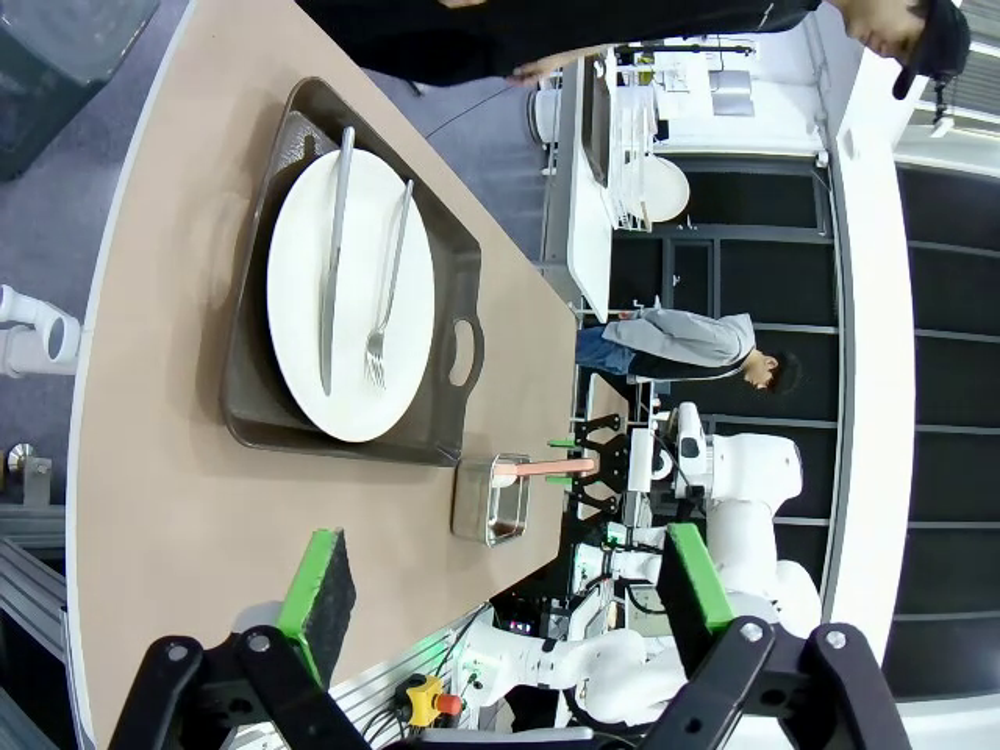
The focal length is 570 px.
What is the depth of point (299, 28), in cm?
38.9
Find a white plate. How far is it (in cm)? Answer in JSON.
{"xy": [360, 413], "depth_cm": 49.4}
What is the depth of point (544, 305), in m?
1.090
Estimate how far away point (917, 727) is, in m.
2.807
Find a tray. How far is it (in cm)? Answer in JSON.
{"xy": [261, 413], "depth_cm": 39.9}
